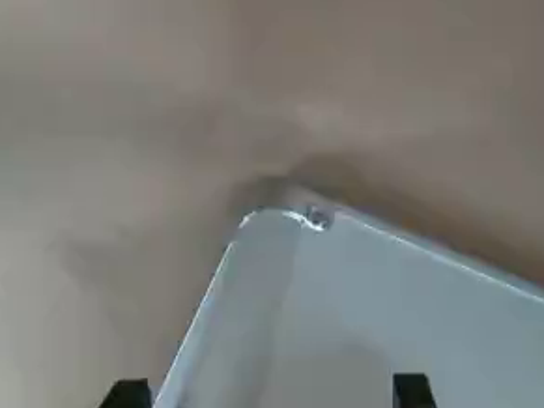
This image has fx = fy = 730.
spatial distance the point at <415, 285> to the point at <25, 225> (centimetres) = 14.2
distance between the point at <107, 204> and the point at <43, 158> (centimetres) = 2.6
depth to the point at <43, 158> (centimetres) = 24.3
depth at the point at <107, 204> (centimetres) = 24.9
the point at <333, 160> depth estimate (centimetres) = 22.2
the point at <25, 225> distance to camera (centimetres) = 26.2
